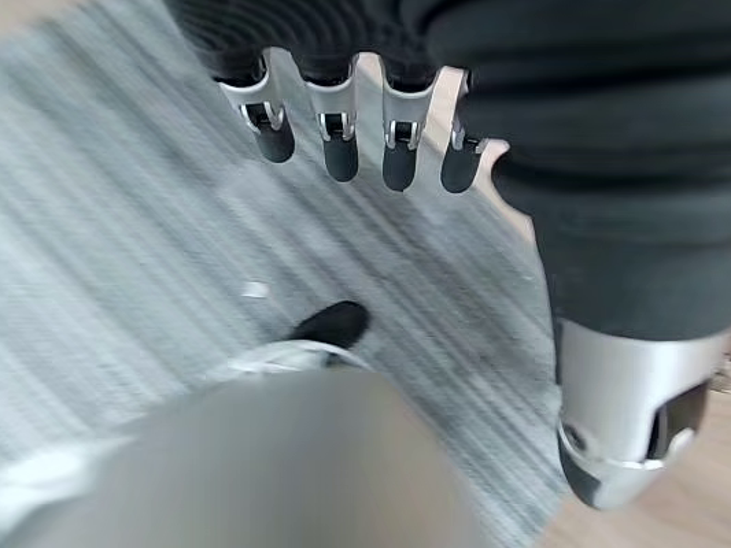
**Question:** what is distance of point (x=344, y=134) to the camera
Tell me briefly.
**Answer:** From the lens, point (x=344, y=134) is about 16.7 cm away.

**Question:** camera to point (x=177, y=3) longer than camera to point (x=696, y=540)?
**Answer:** nope

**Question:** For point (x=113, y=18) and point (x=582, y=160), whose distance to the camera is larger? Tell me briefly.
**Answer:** Ranking point (x=113, y=18) and point (x=582, y=160) by depth, the farther comes out as point (x=113, y=18).

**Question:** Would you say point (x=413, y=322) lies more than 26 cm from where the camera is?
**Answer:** yep

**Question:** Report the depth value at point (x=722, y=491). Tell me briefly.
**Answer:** The camera is separated from point (x=722, y=491) by 37.3 cm.

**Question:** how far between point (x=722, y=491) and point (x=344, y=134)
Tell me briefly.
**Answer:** The distance separating point (x=722, y=491) and point (x=344, y=134) is roughly 45.9 cm.

